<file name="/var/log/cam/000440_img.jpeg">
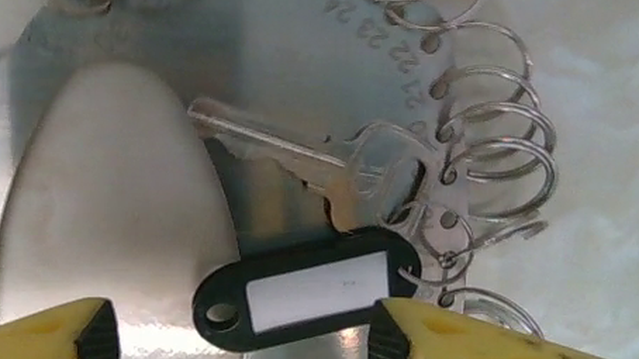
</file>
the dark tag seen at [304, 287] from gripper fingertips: 1.0 inches
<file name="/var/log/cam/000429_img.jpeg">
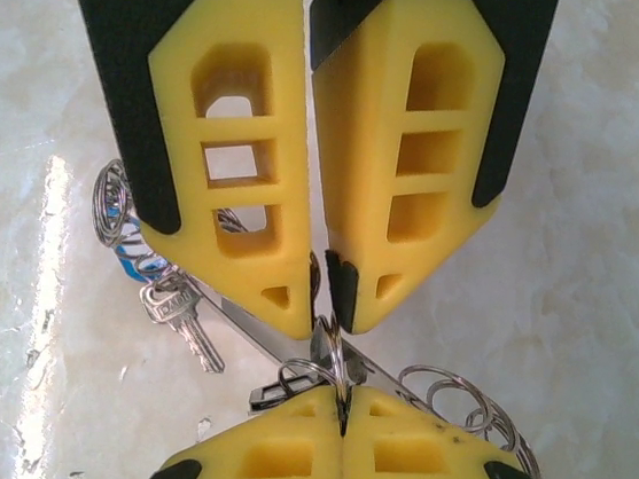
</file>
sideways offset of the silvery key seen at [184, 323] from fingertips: 2.9 inches to the left
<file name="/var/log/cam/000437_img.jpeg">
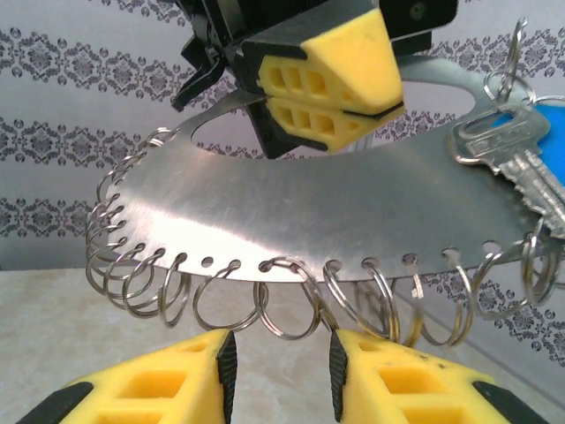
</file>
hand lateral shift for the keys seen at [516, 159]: 2.5 inches to the right
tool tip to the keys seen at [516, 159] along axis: 0.9 inches
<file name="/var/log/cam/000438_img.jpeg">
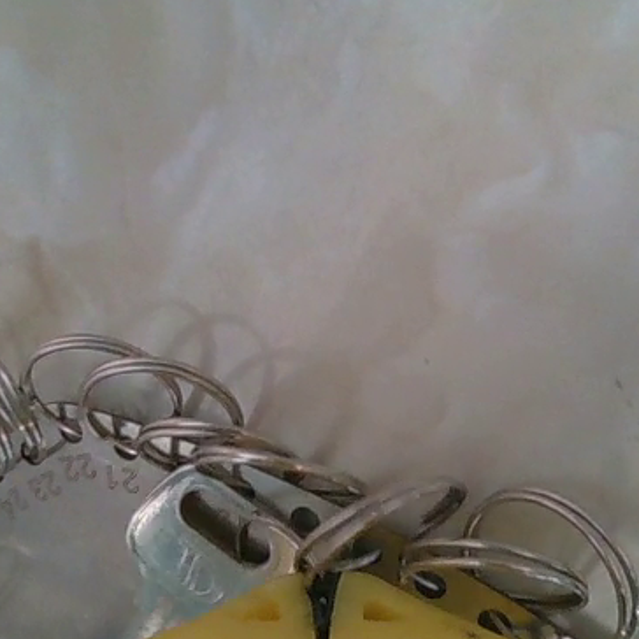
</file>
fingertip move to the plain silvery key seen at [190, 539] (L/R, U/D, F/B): 0.8 inches to the left; 0.1 inches up; 0.5 inches forward
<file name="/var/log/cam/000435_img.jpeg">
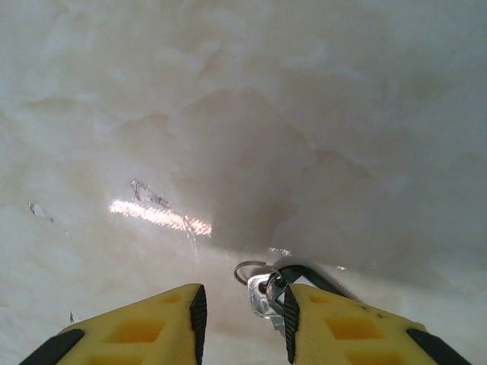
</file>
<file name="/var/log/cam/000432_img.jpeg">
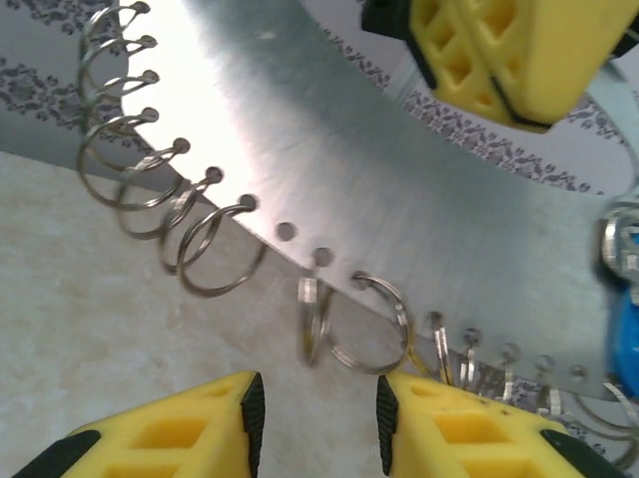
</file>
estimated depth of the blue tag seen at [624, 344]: 3.6 inches
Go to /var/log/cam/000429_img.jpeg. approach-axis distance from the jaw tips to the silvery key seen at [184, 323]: 4.1 inches
